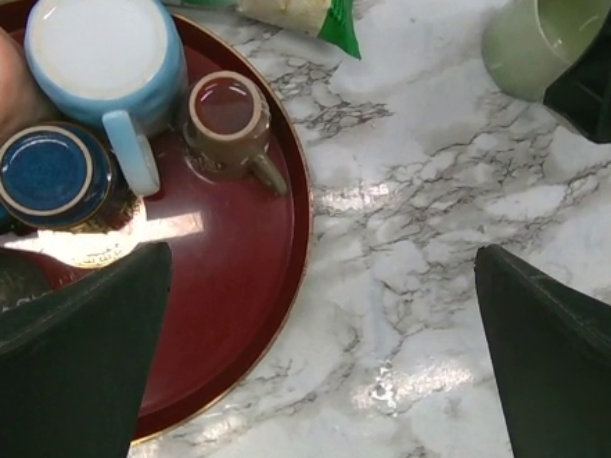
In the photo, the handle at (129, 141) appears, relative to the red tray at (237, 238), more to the left.
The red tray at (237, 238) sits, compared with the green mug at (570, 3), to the left in the photo.
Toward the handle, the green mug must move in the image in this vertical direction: down.
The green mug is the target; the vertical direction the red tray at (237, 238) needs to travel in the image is up.
